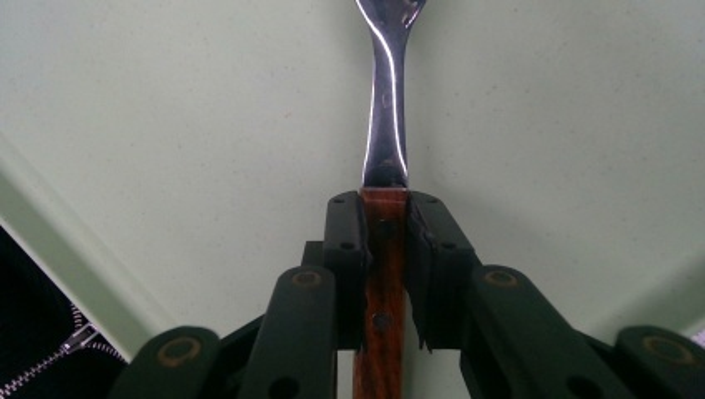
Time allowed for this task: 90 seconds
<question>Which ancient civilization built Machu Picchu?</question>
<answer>The Inca</answer>
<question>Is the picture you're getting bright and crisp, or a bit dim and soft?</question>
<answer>It's a bit dim and soft, though I can still make out the main shapes.</answer>
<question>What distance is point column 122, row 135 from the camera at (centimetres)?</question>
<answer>~13.7 cm</answer>
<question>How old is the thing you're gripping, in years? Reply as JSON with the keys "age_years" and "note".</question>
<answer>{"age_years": null, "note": "I can't tell its age from a photo."}</answer>
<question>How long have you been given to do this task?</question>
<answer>I've been given 90 seconds.</answer>
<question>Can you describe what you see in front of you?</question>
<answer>My dark gripper jaws are holding a utensil by its reddish-brown handle, and its shiny metal end runs out of the top of the view. Beneath it is a pale, tray-like surface with raised edges. At the lower left there is some black material with a zipper.</answer>
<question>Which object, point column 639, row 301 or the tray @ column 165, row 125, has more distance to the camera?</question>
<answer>the tray @ column 165, row 125</answer>
